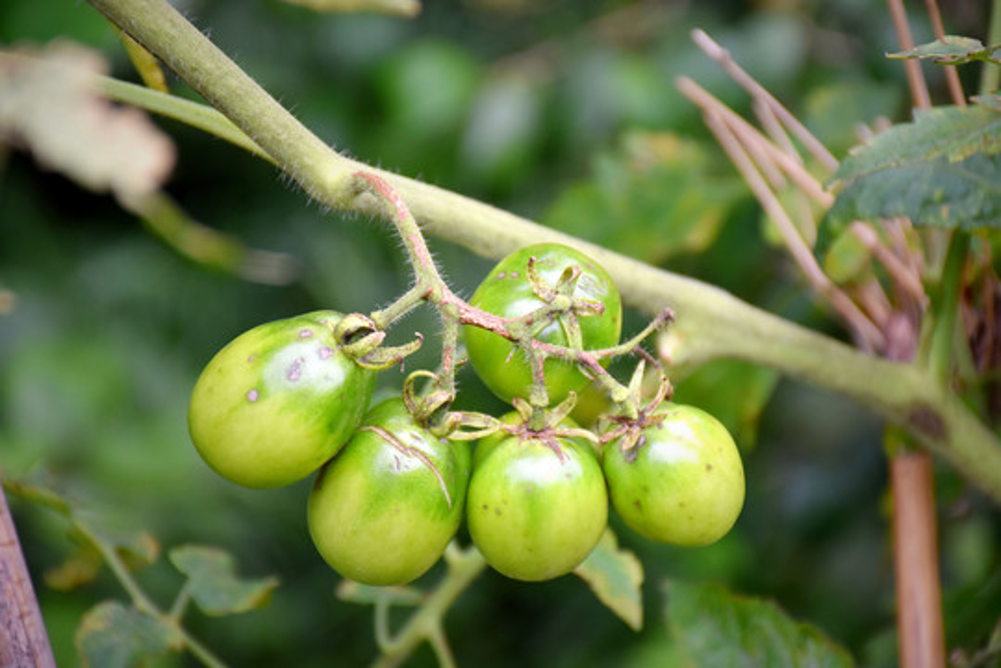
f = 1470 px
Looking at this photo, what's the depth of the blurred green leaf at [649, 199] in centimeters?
50.3
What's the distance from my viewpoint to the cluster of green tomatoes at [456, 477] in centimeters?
31.1
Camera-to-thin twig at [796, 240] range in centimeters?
41.5
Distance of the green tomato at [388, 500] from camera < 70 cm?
yes
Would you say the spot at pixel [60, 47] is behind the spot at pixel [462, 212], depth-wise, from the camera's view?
yes
